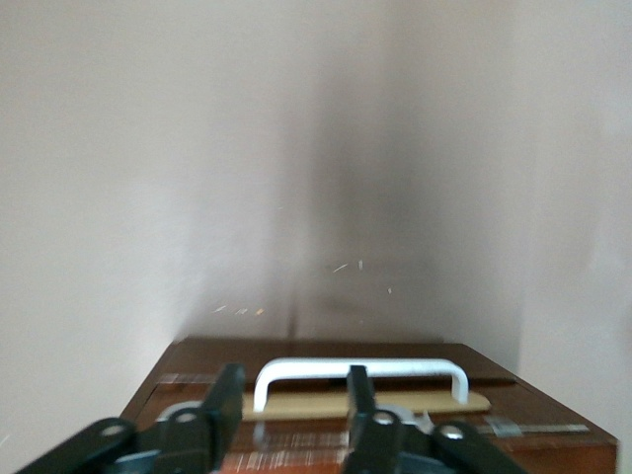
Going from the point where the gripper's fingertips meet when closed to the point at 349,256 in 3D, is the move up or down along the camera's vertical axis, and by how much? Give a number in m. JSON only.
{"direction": "up", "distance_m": 0.045}

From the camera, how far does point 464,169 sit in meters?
0.456

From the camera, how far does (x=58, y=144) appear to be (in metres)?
0.383

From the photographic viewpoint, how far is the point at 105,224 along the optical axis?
395 mm

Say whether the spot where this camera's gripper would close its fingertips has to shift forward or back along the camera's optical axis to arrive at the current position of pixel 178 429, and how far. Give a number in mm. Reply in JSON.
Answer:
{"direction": "back", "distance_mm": 53}

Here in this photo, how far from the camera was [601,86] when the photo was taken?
477 mm

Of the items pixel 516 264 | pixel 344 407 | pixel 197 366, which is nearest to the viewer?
pixel 344 407

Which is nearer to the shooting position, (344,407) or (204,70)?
(344,407)

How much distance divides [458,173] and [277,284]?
250mm

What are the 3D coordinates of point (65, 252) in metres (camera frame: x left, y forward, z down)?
(0.260, 0.390, 0.011)

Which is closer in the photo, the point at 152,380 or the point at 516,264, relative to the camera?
the point at 152,380

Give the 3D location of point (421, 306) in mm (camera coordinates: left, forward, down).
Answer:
(-122, 457, 78)

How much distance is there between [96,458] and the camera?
9.7 centimetres

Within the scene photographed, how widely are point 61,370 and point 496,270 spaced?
0.502m

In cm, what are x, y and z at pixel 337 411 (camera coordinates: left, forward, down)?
(-1.3, 27.4, 12.2)

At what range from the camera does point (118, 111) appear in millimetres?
391

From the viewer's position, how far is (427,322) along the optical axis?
0.460 m

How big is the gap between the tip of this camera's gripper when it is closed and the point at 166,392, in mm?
167

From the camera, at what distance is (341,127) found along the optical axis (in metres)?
0.430

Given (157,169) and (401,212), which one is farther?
(401,212)

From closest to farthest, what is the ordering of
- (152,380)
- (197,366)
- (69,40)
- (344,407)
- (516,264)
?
(344,407) → (152,380) → (197,366) → (69,40) → (516,264)

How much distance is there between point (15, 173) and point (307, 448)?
38.3 centimetres

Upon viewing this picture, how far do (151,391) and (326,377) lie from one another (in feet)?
0.443

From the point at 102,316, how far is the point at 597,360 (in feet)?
1.999

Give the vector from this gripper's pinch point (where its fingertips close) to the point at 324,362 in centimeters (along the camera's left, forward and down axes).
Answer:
(-1.5, 13.7, 3.3)

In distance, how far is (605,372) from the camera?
1.651ft

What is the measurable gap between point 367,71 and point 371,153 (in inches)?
3.62
